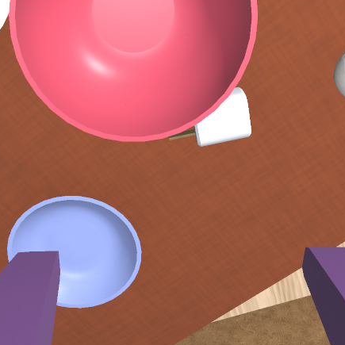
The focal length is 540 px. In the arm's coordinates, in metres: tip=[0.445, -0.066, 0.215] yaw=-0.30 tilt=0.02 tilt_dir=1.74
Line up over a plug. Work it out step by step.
Plug: at (223, 122)
Where the gripper would land: (146, 24)
Offset right in the picture: about 0.046 m
Offset up in the picture: about -0.054 m
Picture right, in the arm's axes = (cos(yaw), sin(yaw)) = (cos(-0.30), sin(-0.30)) = (0.955, -0.296)
Picture up, in the arm's axes = (-sin(yaw), cos(yaw)) = (0.296, 0.955)
Move = offset right * picture right + offset up * picture up = 0.046 * (0.955, -0.296) + (-0.054) * (0.296, 0.955) = (0.028, -0.065) m
New position = tip + move = (0.445, -0.066) + (0.028, -0.065) = (0.473, -0.131) m
Length of the move = sqrt(0.028^2 + (-0.065)^2) = 0.071 m
Lined up to begin with (within 0.02 m)? 0.071 >= 0.02, so no
